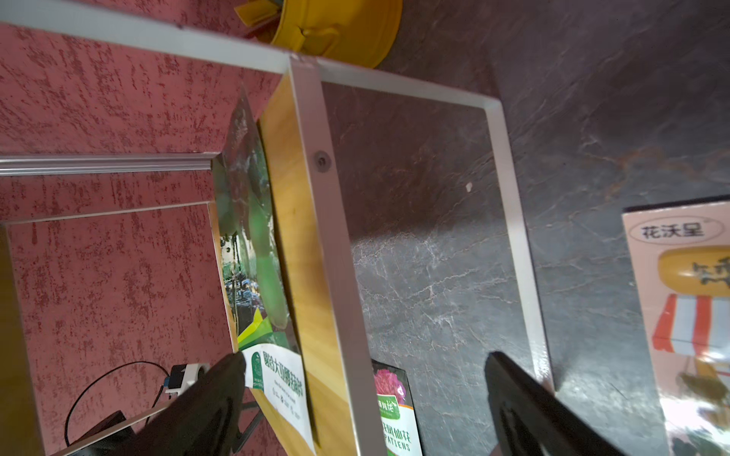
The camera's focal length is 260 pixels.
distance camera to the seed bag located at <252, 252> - 15.8 centimetres
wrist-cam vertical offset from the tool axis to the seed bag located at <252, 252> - 0.2 centimetres up
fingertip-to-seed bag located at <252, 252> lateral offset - 6.8 centimetres to the left
